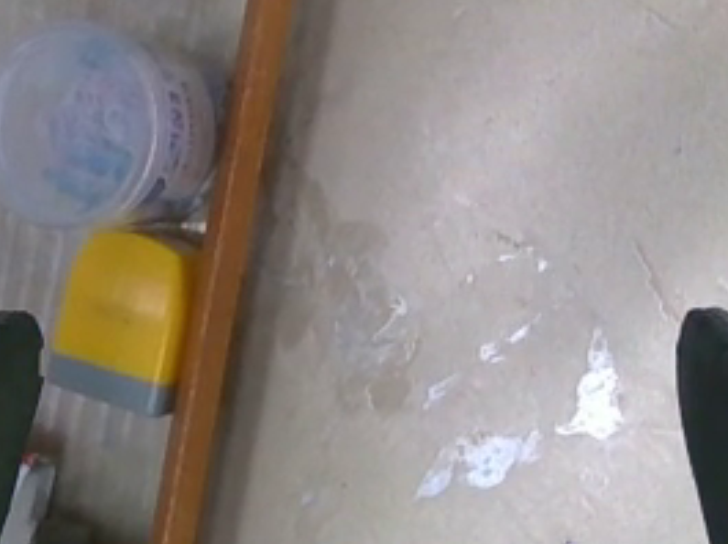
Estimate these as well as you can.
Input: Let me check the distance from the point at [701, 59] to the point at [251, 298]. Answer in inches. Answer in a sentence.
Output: The actual distance between the point at [701, 59] and the point at [251, 298] is close to 6.1 inches.
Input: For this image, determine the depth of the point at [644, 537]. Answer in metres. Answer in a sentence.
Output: Along the camera's viewing axis, the point at [644, 537] is 0.293 metres out.
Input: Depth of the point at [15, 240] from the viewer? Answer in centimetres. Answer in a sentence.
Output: Seen from the camera, the point at [15, 240] lies at a depth of 38.5 centimetres.
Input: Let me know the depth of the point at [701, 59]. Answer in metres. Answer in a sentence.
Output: The point at [701, 59] has a depth from the camera of 0.278 metres.
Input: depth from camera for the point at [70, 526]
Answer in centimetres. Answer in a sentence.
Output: Looking through the camera, the point at [70, 526] is about 36.7 centimetres away.
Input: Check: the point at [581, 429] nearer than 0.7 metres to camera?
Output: Yep.
